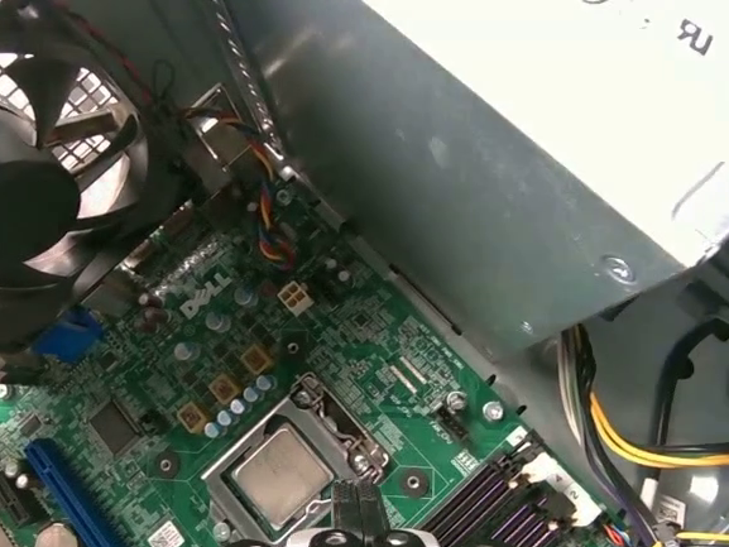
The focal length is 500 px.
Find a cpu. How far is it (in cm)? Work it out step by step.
Pixel: (286, 480)
Endpoints: (249, 502), (313, 449)
Size in pixels = √((313 − 249)² + (502 − 449)²) = 83 px
Actual size ≈ 3.4 cm
Depth = focal length × actual size ÷ size in pixels = 500 × 3.4 ÷ 83 = 20.5 cm
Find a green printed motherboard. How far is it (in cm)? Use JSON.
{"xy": [185, 379], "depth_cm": 22.0}
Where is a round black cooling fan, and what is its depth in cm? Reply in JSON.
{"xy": [15, 188], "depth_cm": 12.9}
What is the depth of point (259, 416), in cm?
21.1
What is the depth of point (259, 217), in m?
0.232
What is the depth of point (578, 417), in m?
0.188
